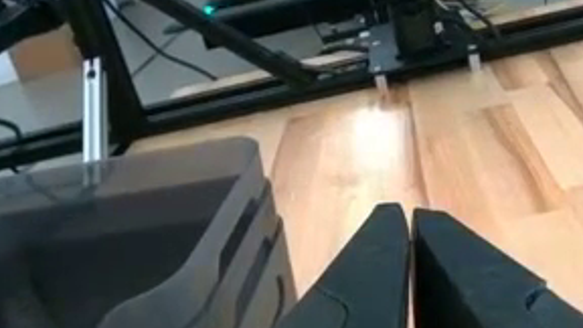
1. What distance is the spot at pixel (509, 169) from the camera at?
19.3 in
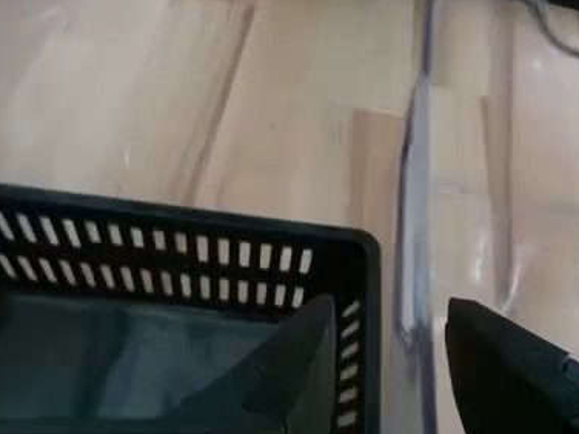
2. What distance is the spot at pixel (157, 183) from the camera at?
9.3 in
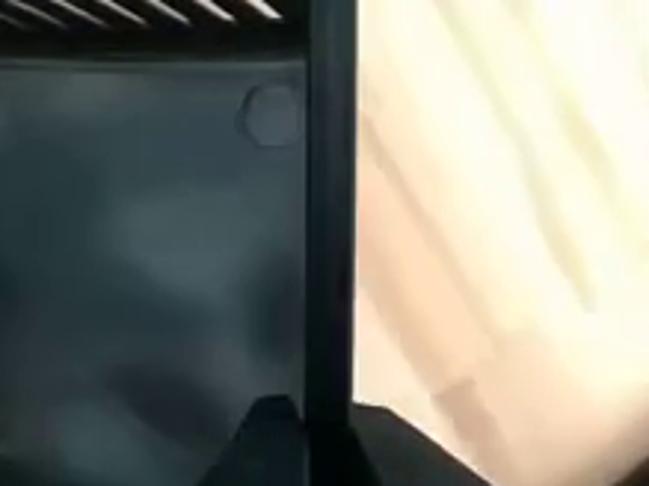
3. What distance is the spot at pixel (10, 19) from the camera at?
6.1 in
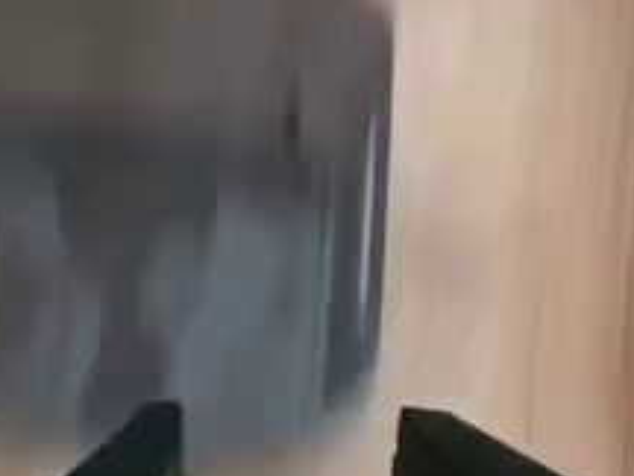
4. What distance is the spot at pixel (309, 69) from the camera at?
14.3 in
